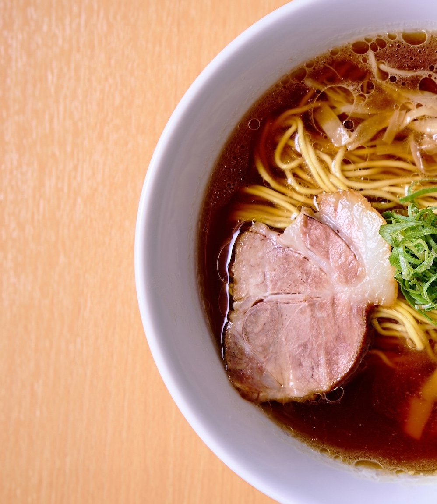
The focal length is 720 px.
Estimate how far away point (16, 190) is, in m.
0.30
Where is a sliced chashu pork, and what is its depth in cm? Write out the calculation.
Location: (305, 298)
Edges: (251, 399), (362, 197)
Span in pixels = √((362 - 251)² + (399 - 197)²) = 230 px
True span ≈ 8.8 cm
Depth = focal length · true span / span in pixels = 720 · 8.8 / 230 = 27.5 cm
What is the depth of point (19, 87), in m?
0.30
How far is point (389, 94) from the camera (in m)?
0.28
